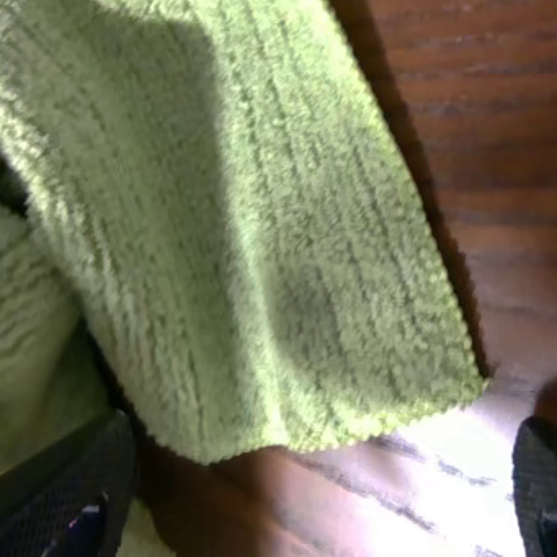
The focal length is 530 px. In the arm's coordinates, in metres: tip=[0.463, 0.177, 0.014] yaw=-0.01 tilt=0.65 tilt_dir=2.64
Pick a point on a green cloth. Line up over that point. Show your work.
Green cloth: pixel (102, 155)
Where the gripper would land: (365, 421)
Gap right in the picture ~ -0.061 m
Gap up in the picture ~ 0.053 m
Picture right, in the arm's axes = (cos(yaw), sin(yaw)) = (cos(-0.01), sin(-0.01)) = (1.000, -0.010)
Picture up, in the arm's axes = (-sin(yaw), cos(yaw)) = (0.010, 1.000)
Move = gap right * picture right + gap up * picture up = -0.061 * (1.000, -0.010) + 0.053 * (0.010, 1.000) = (-0.060, 0.054) m
Goal = tip + move = (0.463, 0.177) + (-0.060, 0.054) = (0.403, 0.231) m
Length of the move = sqrt((-0.060)**2 + 0.054**2) = 0.081 m
Lined up before the move (within 0.02 m)? 0.081 >= 0.02, so no
